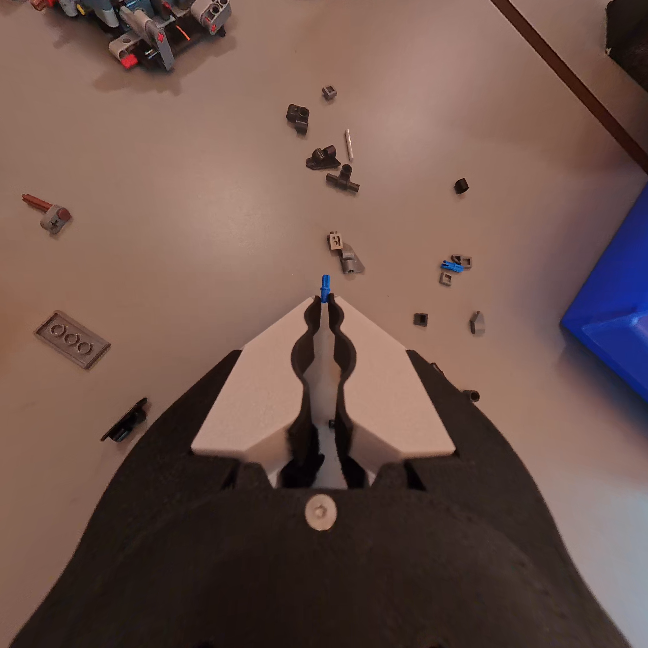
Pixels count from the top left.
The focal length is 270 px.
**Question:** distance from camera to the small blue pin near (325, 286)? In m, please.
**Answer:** 0.152

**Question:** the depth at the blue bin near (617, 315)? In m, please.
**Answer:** 0.157

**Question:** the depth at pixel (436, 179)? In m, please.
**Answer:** 0.207

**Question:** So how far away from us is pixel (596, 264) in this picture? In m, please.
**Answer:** 0.217

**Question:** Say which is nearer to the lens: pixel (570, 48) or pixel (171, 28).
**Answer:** pixel (171, 28)

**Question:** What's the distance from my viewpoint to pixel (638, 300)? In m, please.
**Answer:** 0.152

